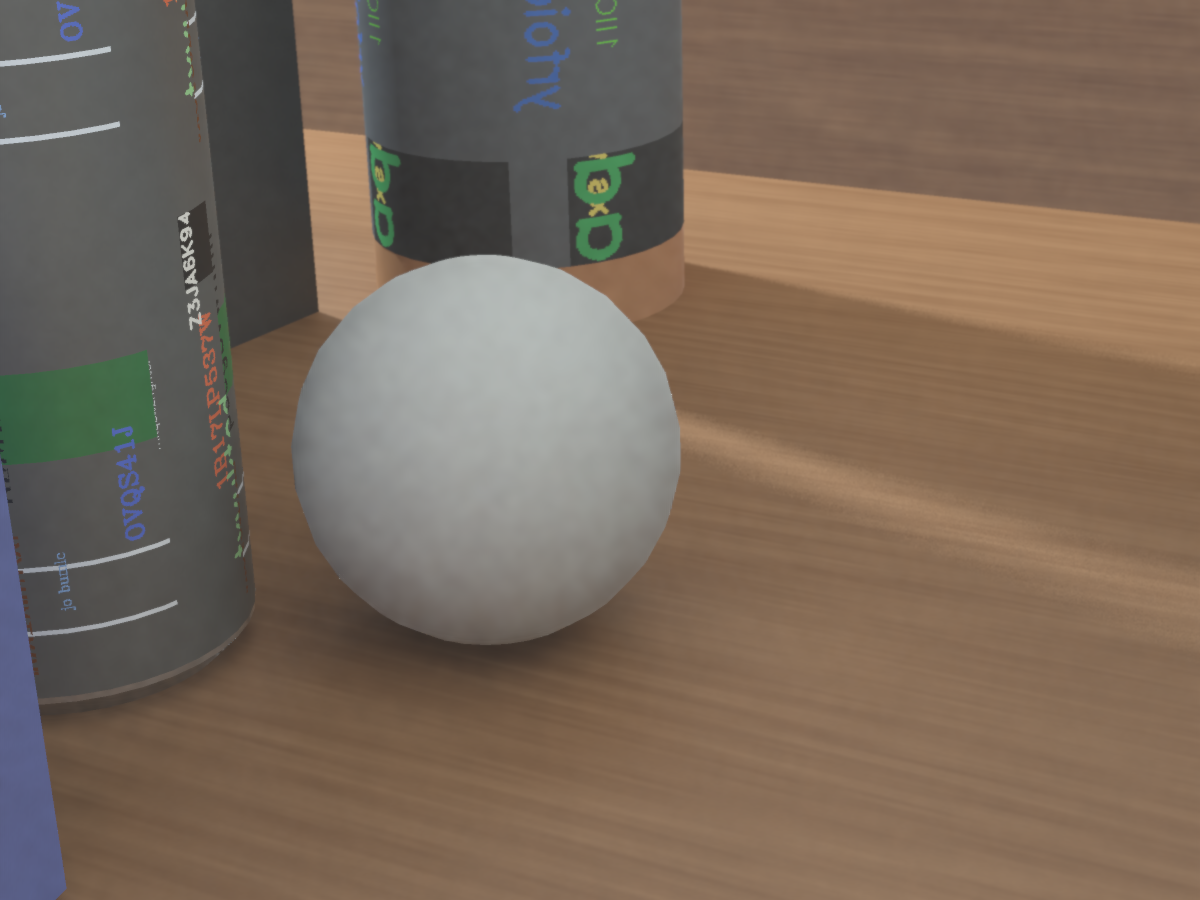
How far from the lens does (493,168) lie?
1.364 feet

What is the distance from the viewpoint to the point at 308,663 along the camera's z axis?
0.299 metres

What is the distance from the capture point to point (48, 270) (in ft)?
0.851

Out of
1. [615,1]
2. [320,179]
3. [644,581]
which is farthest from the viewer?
[320,179]

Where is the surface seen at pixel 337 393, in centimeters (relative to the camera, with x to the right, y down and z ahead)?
(-3.6, -0.8, 27.9)

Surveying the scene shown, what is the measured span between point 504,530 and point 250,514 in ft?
0.295

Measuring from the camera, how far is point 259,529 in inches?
13.51

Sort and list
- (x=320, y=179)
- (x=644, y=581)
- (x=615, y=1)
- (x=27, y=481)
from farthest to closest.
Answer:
(x=320, y=179)
(x=615, y=1)
(x=644, y=581)
(x=27, y=481)

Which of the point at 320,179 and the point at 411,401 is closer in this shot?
the point at 411,401

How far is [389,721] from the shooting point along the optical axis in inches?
11.12

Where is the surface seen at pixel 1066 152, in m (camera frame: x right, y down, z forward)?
(0.153, -0.097, 0.665)

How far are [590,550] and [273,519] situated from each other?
87 mm

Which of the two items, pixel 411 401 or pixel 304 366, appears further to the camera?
pixel 304 366

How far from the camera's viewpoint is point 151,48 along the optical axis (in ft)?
0.855

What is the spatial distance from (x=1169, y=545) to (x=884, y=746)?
8.1cm

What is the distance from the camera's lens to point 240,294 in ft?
1.403

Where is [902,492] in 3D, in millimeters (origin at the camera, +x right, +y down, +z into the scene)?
(52, 7, 350)

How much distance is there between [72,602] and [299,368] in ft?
0.475

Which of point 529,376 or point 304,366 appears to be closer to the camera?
point 529,376

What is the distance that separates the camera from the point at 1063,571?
0.320 meters

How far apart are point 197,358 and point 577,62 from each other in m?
0.154

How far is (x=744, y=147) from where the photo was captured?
0.719 metres
